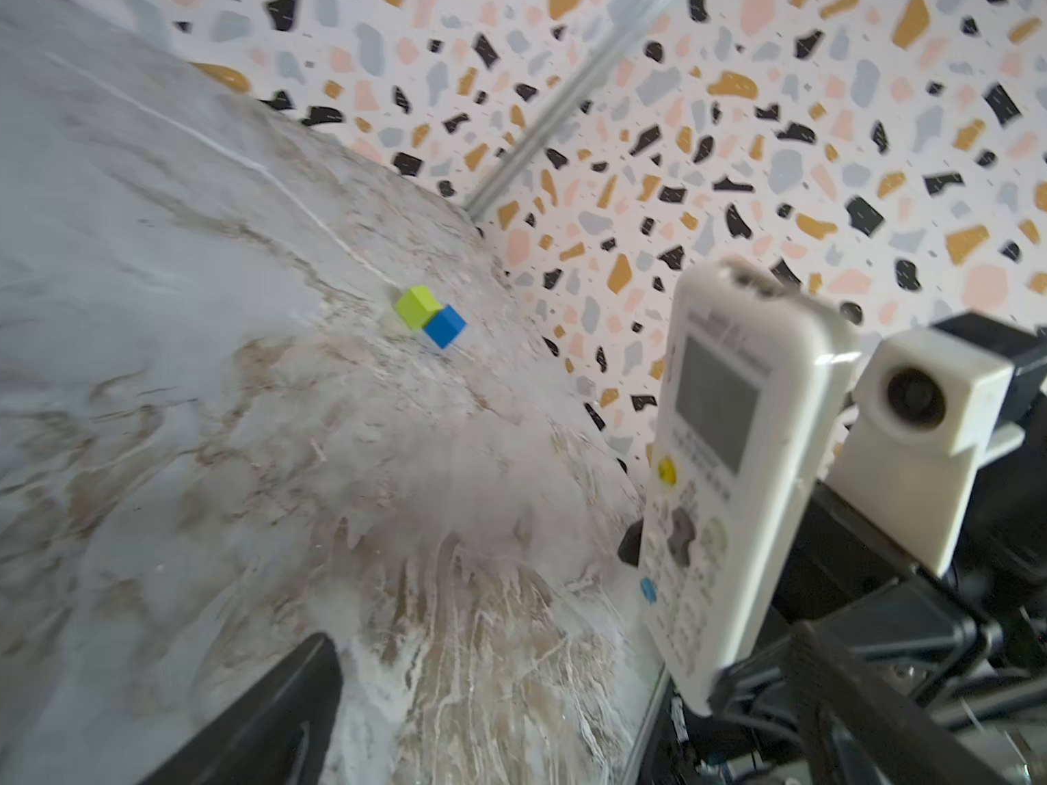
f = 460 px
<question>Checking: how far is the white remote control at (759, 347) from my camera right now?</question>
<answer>That's 99 millimetres.</answer>
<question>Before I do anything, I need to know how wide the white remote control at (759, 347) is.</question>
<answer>45 millimetres</answer>
